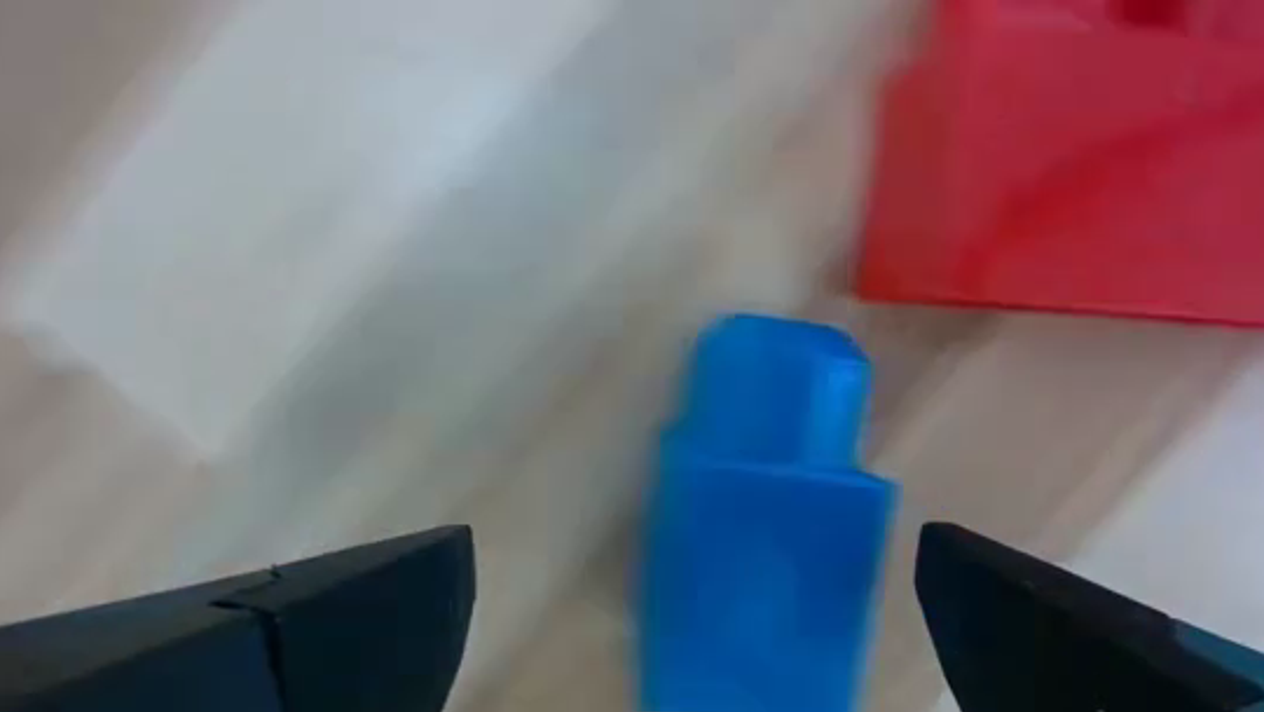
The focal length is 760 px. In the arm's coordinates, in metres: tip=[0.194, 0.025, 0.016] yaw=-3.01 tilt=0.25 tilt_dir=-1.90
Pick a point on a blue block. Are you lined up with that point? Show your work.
Blue block: pixel (771, 516)
Spot straight below the gripper: (700, 560)
Offset right in the picture: about 0.010 m
Offset up in the picture: about 0.006 m
Picture right, in the arm's axes = (cos(yaw), sin(yaw)) = (cos(-3.01), sin(-3.01)) = (-0.991, -0.131)
Picture up, in the arm's axes = (-sin(yaw), cos(yaw)) = (0.131, -0.991)
Move = offset right * picture right + offset up * picture up = 0.010 * (-0.991, -0.131) + 0.006 * (0.131, -0.991) = (-0.009, -0.007) m
New position = tip + move = (0.194, 0.025) + (-0.009, -0.007) = (0.185, 0.018) m
Distance to move = sqrt((-0.009)^2 + (-0.007)^2) = 0.011 m
Lined up (within 0.02 m)? 0.011 < 0.02, so yes
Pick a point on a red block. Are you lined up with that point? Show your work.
Red block: pixel (1124, 153)
Spot straight below the gripper: (700, 560)
Offset right in the picture: about 0.059 m
Offset up in the picture: about 0.057 m
Picture right, in the arm's axes = (cos(yaw), sin(yaw)) = (cos(-3.01), sin(-3.01)) = (-0.991, -0.131)
Picture up, in the arm's axes = (-sin(yaw), cos(yaw)) = (0.131, -0.991)
Move = offset right * picture right + offset up * picture up = 0.059 * (-0.991, -0.131) + 0.057 * (0.131, -0.991) = (-0.051, -0.064) m
New position = tip + move = (0.194, 0.025) + (-0.051, -0.064) = (0.143, -0.039) m
Distance to move = sqrt((-0.051)^2 + (-0.064)^2) = 0.082 m
Lined up (within 0.02 m)? 0.082 >= 0.02, so no
